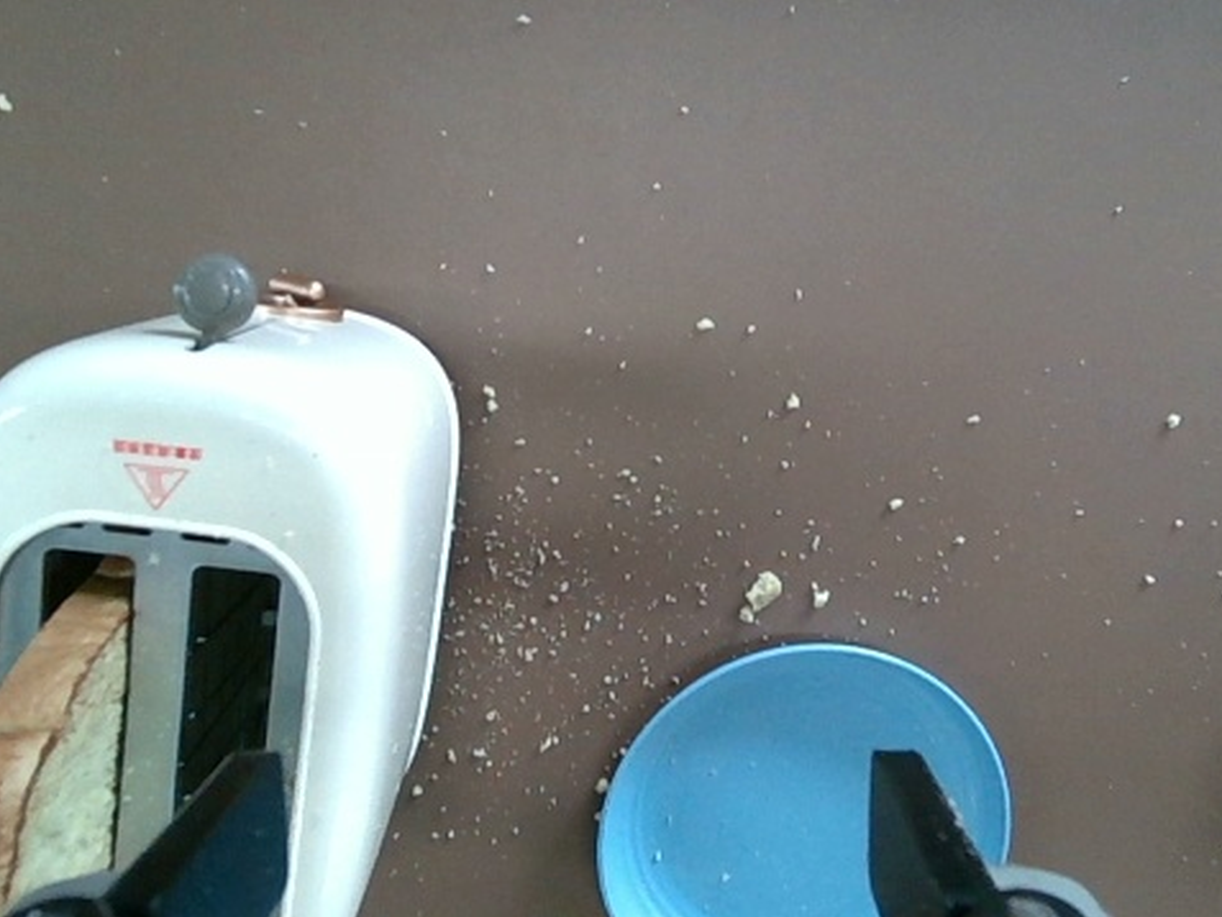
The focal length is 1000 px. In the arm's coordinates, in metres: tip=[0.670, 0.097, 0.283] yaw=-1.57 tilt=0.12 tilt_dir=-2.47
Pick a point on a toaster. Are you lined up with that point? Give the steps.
Toaster: at (303, 513)
Spot straight below the gripper: (574, 421)
Error right in the image ~ -0.077 m
Error up in the image ~ 0.009 m (measured parallel to the ground, though from here the point appears below the landing spot)
Image right, in the arm's axes = (cos(yaw), sin(yaw)) = (cos(-1.57), sin(-1.57)) = (0.001, -1.000)
Image up, in the arm's axes = (-sin(yaw), cos(yaw)) = (1.000, 0.001)
Move = error right * image right + error up * image up = -0.077 * (0.001, -1.000) + 0.009 * (1.000, 0.001) = (0.009, 0.077) m
Target = tip + move = (0.670, 0.097) + (0.009, 0.077) = (0.679, 0.174) m
Length of the move = sqrt(0.009**2 + 0.077**2) = 0.078 m
Lined up (within 0.02 m)? 0.078 >= 0.02, so no
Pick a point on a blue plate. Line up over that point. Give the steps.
Blue plate: at (803, 826)
Spot straight below the gripper: (574, 421)
Error right in the image ~ 0.106 m
Error up in the image ~ -0.203 m
Image right, in the arm's axes = (cos(yaw), sin(yaw)) = (cos(-1.57), sin(-1.57)) = (0.001, -1.000)
Image up, in the arm's axes = (-sin(yaw), cos(yaw)) = (1.000, 0.001)
Move = error right * image right + error up * image up = 0.106 * (0.001, -1.000) + (-0.203) * (1.000, 0.001) = (-0.203, -0.106) m
Target = tip + move = (0.670, 0.097) + (-0.203, -0.106) = (0.467, -0.009) m
Length of the move = sqrt((-0.203)**2 + (-0.106)**2) = 0.229 m
Lined up already (within 0.02 m)? 0.229 >= 0.02, so no
